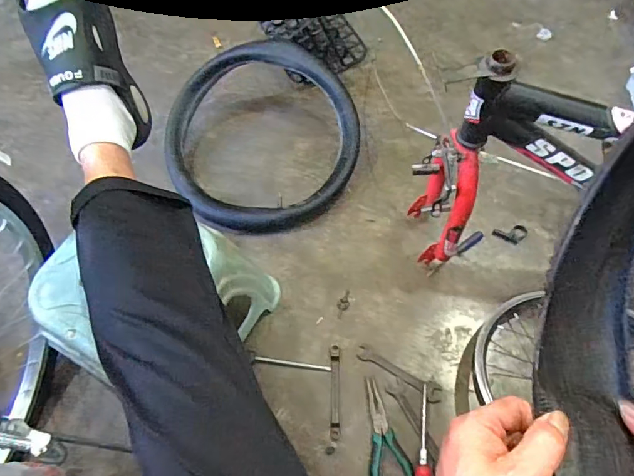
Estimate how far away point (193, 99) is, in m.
0.84
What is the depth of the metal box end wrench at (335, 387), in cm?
74.2
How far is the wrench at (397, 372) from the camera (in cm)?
75.6
